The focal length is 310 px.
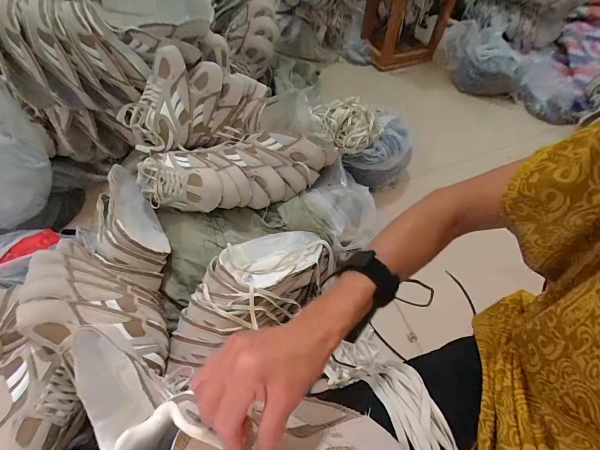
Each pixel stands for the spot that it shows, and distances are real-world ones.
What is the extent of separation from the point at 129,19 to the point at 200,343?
85.9cm

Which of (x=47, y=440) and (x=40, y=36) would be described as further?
(x=40, y=36)

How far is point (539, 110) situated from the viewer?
4.055 ft

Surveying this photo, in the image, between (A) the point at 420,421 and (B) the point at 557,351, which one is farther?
(A) the point at 420,421

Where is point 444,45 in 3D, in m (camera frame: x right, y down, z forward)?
(0.682, -0.847, 1.455)

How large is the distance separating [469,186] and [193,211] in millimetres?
619

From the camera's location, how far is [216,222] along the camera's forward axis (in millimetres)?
741

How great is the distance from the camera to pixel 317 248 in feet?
2.309

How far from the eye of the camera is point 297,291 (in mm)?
665

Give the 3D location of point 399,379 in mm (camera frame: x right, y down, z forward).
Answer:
(105, 164, 326)

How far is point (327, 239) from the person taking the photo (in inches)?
28.21

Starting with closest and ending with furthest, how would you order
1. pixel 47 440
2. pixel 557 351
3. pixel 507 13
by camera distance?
pixel 557 351 < pixel 47 440 < pixel 507 13

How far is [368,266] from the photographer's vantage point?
295 mm

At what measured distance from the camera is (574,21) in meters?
1.800

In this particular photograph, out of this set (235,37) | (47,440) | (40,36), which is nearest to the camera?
(47,440)

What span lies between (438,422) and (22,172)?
3.080ft

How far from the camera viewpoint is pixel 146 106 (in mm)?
730

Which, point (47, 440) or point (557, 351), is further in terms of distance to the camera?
point (47, 440)

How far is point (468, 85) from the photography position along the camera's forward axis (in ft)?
4.096

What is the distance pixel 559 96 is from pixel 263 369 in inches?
63.03

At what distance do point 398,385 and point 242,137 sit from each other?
2.307 ft

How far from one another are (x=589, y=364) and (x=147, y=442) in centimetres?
35.1

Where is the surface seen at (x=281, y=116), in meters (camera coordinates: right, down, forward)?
(-0.063, -0.365, 1.034)
